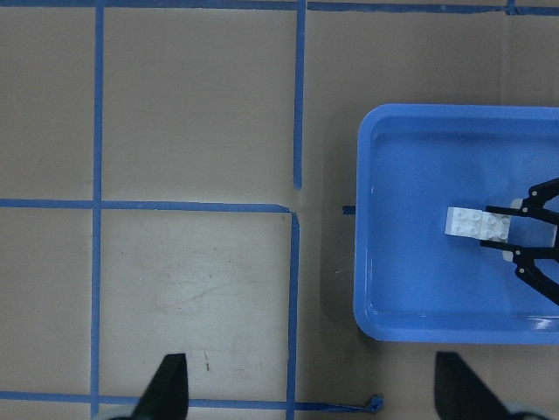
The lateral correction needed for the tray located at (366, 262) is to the right.
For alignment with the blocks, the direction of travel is right.
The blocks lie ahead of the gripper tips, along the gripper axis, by 30.5 cm.
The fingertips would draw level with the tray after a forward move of 29.3 cm.
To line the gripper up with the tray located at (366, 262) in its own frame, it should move 8.0 cm to the right and 3.2 cm down.
